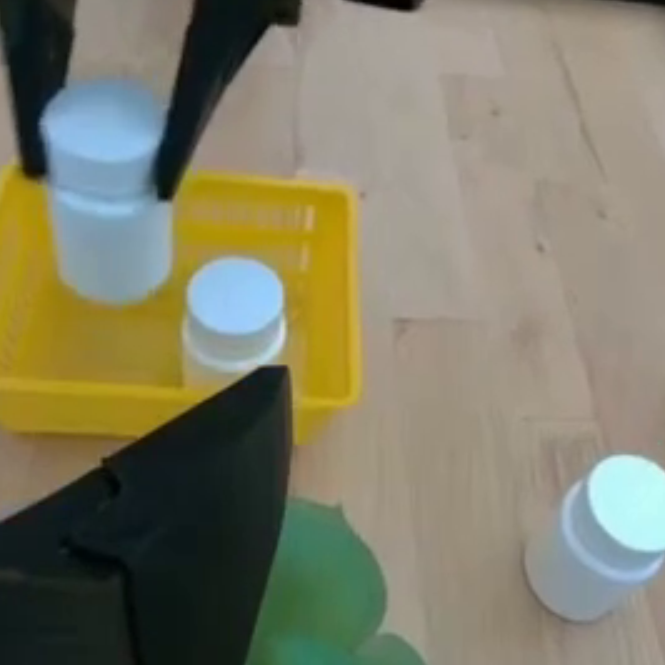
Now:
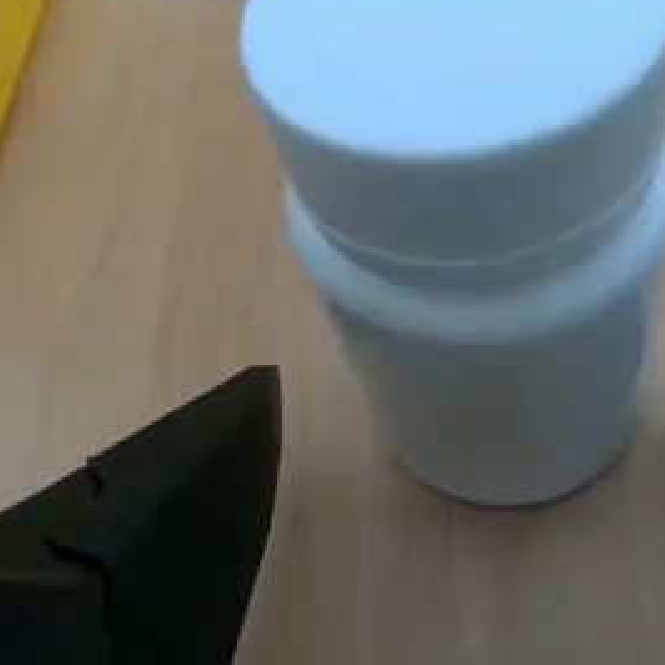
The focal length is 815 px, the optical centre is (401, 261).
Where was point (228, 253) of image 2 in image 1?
[434, 497]
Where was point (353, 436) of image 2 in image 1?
[500, 584]
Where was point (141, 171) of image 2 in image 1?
[383, 447]
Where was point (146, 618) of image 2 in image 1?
on the gripper
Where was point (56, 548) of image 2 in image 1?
on the gripper
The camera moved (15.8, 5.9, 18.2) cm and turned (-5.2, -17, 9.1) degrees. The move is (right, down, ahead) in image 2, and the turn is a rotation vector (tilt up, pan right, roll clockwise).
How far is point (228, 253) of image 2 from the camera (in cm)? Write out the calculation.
Same point in image 1: (434, 497)
Lens distortion: small
With the camera's turn undone = (434, 497) rotated by (5.2, 17, -9.1) degrees = (716, 403)
Disparity in x = 716 - 228 = 488 px
Pixels from centre = 716 - 401 = 315 px
Depth = (focal length * move right - pixels from centre * move ahead) / disparity = (815 * 15.8 - 315 * 18.2) / 488 = (12877 - 5733) / 488 = 7144 / 488 = 14.6 cm
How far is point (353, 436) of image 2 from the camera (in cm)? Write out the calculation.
Same point in image 1: (500, 584)
Lens distortion: small
With the camera's turn undone = (500, 584) rotated by (5.2, 17, -9.1) degrees = (803, 486)
Disparity in x = 803 - 353 = 450 px
Pixels from centre = 803 - 401 = 402 px
Depth = (focal length * move right - pixels from centre * move ahead) / disparity = (815 * 15.8 - 402 * 18.2) / 450 = (12877 - 7316.4) / 450 = 5560.6 / 450 = 12.4 cm
